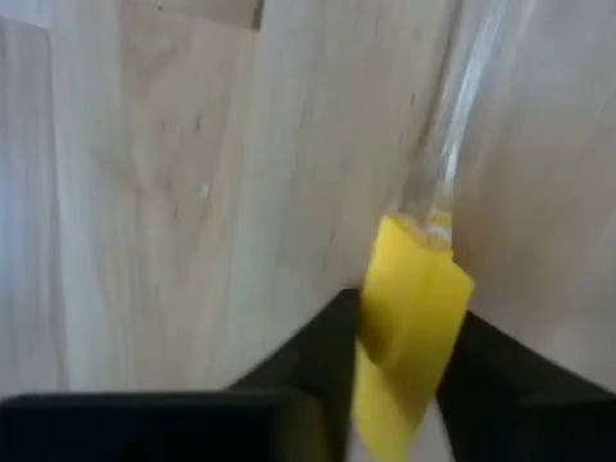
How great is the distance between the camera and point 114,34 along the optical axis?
84mm

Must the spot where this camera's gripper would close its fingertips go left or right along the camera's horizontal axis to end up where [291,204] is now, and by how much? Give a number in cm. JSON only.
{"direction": "left", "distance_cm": 2.5}

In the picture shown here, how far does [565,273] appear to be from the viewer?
0.089 m

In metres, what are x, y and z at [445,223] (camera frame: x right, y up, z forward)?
(0.030, 0.002, 0.087)

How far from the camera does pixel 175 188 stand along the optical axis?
3.70 inches

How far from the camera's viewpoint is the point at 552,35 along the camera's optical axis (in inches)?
2.83

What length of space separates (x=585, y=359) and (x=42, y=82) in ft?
0.451

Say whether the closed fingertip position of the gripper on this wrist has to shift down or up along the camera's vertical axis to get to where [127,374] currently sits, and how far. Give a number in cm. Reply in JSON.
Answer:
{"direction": "down", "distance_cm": 1.9}

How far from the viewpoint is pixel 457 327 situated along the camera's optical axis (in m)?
0.076

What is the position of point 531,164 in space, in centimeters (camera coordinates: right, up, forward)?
(4.6, 1.4, 8.1)

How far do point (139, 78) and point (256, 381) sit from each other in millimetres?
63

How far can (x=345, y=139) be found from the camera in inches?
3.34

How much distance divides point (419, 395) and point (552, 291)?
0.133ft

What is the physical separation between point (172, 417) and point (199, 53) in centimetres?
6.9

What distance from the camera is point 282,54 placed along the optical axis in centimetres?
8.0

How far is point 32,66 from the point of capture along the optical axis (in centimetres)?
8.8

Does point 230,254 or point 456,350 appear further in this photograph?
point 230,254

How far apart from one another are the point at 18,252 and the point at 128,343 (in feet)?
0.110

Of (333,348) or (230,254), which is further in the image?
(230,254)

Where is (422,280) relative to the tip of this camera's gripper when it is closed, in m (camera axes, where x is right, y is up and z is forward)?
(-0.001, 0.011, -0.033)

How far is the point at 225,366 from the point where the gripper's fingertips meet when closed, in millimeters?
46

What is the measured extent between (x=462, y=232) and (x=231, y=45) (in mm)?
61

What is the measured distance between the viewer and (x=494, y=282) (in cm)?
9.2

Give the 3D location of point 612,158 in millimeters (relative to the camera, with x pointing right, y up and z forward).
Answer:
(62, 15, 78)

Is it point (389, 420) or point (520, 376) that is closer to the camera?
point (520, 376)
